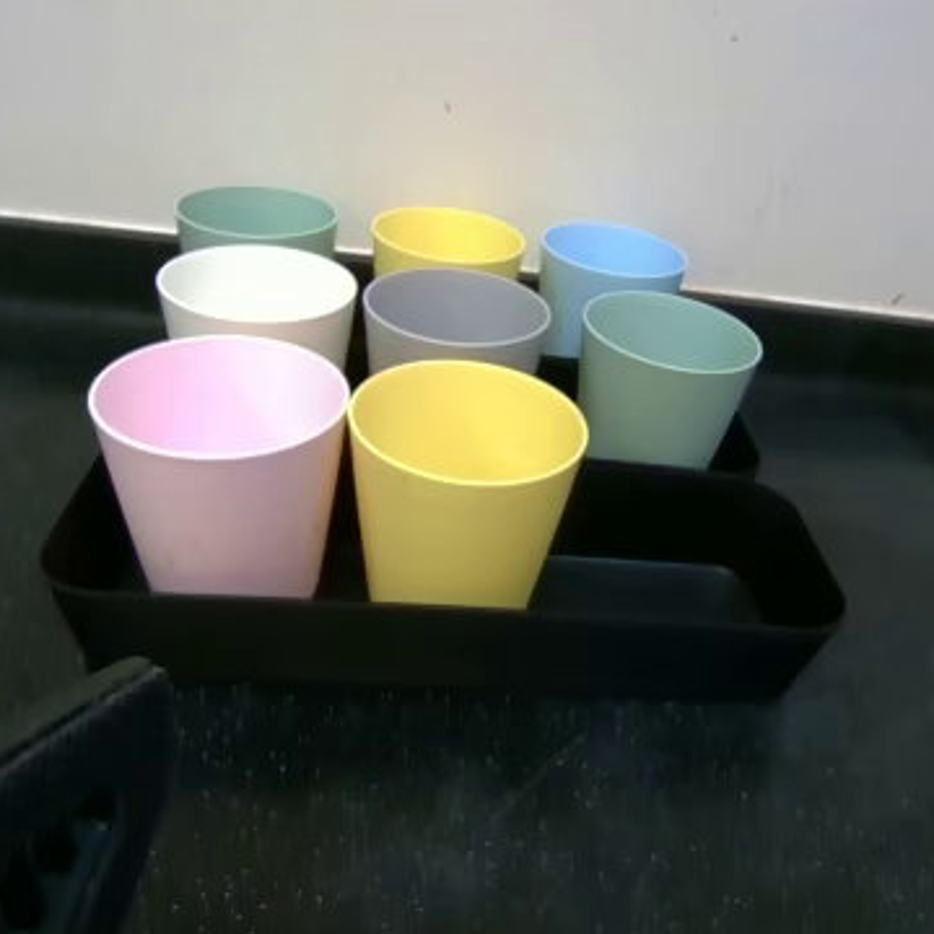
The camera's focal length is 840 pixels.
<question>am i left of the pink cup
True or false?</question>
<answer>False.</answer>
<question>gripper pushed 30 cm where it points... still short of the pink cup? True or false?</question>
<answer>False.</answer>
